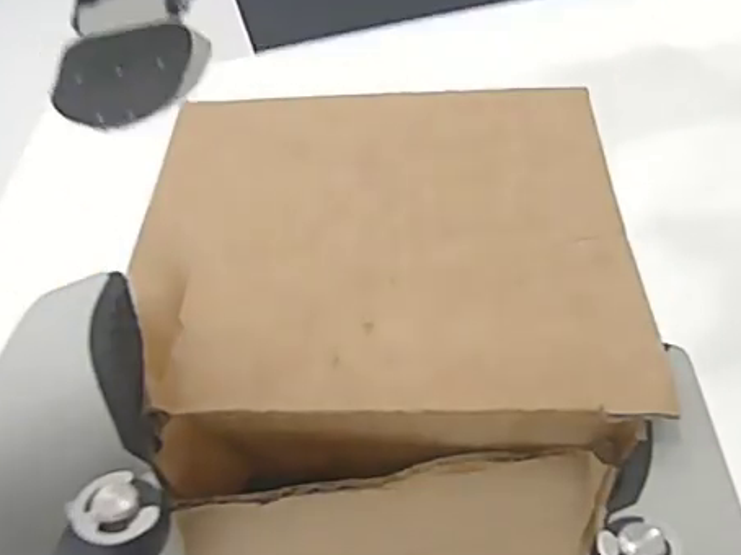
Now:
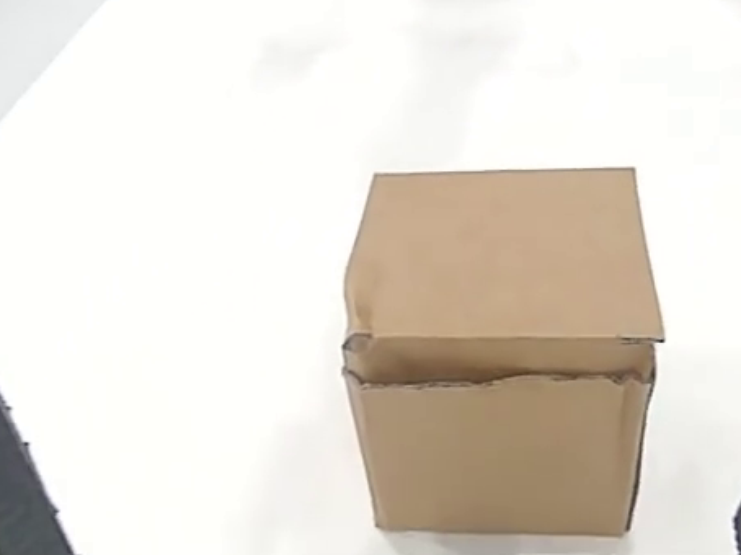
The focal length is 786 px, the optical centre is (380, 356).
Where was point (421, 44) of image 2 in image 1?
hidden
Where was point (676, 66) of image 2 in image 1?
hidden
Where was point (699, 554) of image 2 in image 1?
out of view
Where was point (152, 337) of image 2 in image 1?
out of view
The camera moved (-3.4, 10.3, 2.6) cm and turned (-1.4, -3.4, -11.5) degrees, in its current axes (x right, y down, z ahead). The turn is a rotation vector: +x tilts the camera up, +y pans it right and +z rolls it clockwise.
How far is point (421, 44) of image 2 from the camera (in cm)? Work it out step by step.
In image 1: hidden, so can't triangulate
Estimated depth ≈ 45.4 cm
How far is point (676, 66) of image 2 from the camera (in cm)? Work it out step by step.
In image 1: hidden, so can't triangulate
Estimated depth ≈ 41.0 cm
